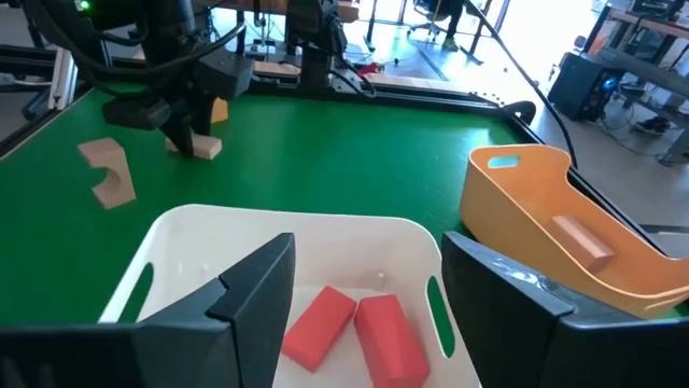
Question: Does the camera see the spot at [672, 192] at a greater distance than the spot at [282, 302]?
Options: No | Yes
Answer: Yes

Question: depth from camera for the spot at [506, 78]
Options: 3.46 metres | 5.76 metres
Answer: 3.46 metres

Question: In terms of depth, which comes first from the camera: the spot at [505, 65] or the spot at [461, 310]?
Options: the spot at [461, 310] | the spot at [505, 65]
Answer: the spot at [461, 310]

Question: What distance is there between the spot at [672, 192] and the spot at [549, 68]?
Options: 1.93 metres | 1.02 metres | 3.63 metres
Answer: 1.93 metres

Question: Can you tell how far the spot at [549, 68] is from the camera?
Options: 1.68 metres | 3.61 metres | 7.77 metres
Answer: 3.61 metres

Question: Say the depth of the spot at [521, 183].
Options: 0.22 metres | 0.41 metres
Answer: 0.41 metres

